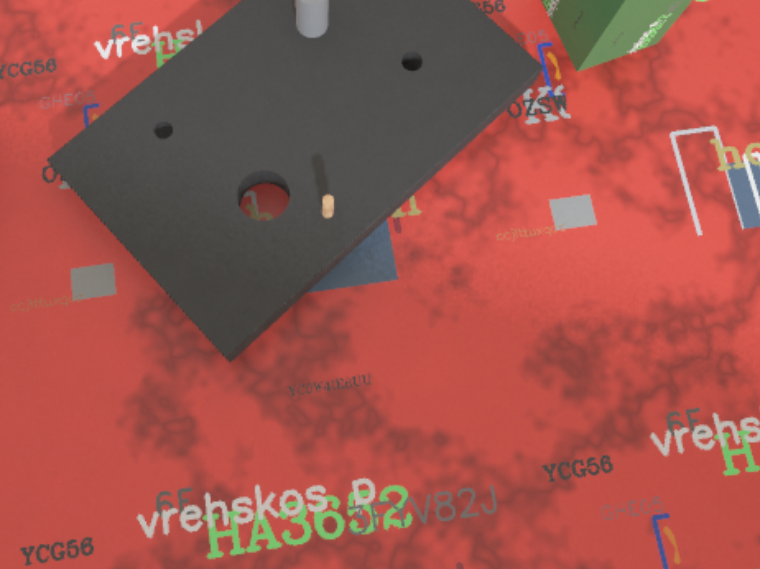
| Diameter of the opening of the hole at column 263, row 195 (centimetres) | 2.3 |
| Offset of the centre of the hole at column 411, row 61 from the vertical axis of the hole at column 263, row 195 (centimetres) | 9.1 |
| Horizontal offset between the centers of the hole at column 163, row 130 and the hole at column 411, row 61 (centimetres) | 11.4 |
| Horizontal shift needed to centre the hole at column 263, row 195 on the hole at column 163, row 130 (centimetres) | 5.3 |
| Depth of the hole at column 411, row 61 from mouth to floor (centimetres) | 1.3 |
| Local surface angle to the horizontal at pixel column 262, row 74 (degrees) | 0 |
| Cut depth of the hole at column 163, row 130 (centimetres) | 0.6 |
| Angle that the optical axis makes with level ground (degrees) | 77 |
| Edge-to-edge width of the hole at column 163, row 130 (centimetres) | 0.8 |
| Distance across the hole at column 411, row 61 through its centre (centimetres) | 1.0 |
